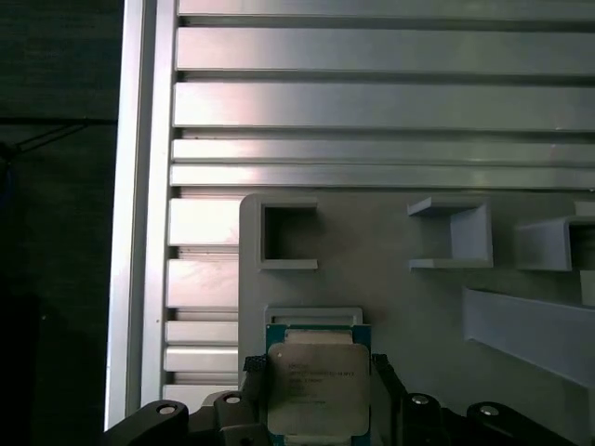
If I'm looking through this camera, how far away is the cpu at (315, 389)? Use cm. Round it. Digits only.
15
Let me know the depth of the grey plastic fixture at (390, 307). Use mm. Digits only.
231
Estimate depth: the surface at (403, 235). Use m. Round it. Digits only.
0.23
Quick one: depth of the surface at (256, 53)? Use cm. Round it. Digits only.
25
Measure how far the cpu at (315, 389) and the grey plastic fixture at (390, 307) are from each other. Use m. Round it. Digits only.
0.10
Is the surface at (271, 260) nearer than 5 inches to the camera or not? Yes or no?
No
